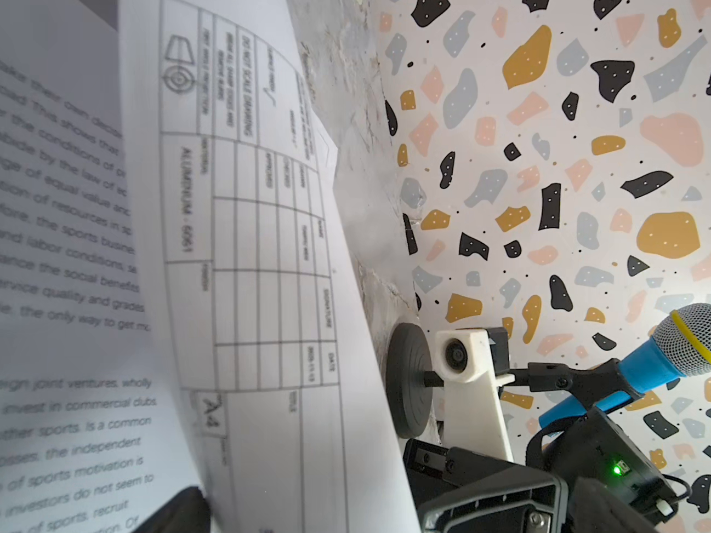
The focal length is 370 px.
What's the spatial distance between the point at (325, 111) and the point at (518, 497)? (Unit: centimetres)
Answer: Around 26.8 centimetres, point to point.
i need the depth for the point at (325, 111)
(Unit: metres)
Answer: Estimated at 0.292 metres.
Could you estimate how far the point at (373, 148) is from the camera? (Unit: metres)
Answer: About 0.374 metres.
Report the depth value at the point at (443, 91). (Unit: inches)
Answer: Approximately 17.9 inches.
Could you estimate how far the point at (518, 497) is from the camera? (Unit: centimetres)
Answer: I'd estimate 16.1 centimetres.
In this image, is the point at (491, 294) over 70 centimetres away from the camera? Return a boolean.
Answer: false
